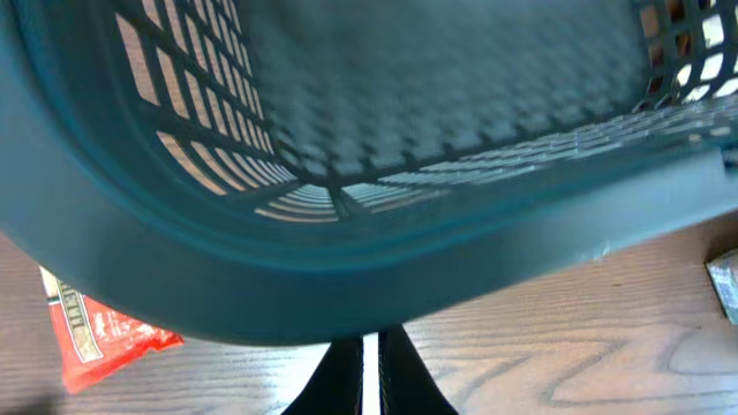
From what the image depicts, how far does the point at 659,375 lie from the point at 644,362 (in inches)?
0.94

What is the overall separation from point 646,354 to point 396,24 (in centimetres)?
42.9

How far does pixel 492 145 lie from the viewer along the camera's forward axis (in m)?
0.341

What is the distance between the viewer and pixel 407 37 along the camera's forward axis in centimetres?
33.4

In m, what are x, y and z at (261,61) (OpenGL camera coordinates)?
(-0.092, 0.122, -0.312)

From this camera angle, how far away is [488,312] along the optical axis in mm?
374

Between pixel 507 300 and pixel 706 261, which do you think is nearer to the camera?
pixel 507 300

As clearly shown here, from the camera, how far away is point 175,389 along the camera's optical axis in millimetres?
329

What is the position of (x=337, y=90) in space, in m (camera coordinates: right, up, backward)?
(-0.030, 0.102, -0.323)

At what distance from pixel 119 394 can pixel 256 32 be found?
333mm

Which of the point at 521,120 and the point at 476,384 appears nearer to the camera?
the point at 521,120

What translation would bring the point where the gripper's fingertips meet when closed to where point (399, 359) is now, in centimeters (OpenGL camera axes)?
(0.6, 0.5, 2.4)

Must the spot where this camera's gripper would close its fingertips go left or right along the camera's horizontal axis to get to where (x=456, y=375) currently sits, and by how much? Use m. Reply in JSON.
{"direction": "right", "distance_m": 0.084}

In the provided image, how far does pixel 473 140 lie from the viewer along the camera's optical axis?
338 millimetres

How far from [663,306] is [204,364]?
0.474m

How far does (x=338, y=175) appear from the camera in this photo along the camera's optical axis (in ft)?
1.042

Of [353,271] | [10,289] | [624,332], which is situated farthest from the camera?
[624,332]

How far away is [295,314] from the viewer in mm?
71

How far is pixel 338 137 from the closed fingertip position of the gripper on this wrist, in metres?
0.247

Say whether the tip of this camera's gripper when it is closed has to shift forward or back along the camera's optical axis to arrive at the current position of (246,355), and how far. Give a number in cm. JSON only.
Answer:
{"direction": "forward", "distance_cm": 24.3}

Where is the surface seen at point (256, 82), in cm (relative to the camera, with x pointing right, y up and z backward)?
(-9.6, 10.5, -31.1)

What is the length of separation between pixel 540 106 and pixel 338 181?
202 mm

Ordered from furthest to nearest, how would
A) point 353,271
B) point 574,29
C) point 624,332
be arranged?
point 624,332 → point 574,29 → point 353,271

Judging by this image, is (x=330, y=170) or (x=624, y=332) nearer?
(x=330, y=170)

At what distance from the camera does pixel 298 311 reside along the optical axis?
0.234 feet

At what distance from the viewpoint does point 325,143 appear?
320 millimetres

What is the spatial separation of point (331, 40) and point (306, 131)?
0.083m
